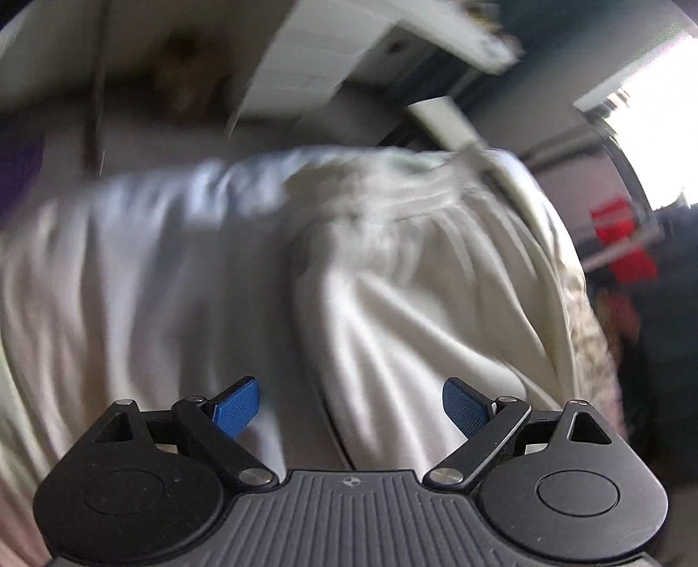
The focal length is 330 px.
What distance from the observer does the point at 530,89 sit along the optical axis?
4.548ft

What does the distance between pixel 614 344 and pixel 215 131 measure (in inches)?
75.65

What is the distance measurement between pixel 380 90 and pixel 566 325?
1.86 metres

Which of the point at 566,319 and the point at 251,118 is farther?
the point at 251,118

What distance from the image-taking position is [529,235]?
0.38 m

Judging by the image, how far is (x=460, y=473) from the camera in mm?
62

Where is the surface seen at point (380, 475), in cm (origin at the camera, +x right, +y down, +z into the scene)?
(0.6, 3.6, 6.1)

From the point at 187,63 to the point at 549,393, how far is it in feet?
3.95

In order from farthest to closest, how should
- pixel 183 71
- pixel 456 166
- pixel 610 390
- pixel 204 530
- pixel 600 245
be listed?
pixel 600 245 > pixel 183 71 > pixel 610 390 > pixel 456 166 > pixel 204 530

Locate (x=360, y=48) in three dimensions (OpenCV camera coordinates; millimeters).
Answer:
(27, -864, 844)

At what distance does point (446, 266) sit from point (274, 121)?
1.15 meters

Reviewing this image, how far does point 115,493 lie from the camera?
45 millimetres

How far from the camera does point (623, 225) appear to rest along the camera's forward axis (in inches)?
36.96

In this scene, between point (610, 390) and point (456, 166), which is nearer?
point (456, 166)

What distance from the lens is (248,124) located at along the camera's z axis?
1031mm

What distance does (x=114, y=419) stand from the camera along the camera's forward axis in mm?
73

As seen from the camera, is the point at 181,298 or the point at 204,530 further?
the point at 181,298

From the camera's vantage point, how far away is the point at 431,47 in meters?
1.44

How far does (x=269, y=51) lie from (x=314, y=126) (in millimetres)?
536

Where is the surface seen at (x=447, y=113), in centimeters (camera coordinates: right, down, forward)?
(37.2, -75.2, 107.9)

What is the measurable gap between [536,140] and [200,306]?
197.6 centimetres

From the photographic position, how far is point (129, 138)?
749 millimetres

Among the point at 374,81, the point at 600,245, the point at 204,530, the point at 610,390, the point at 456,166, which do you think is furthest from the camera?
the point at 374,81
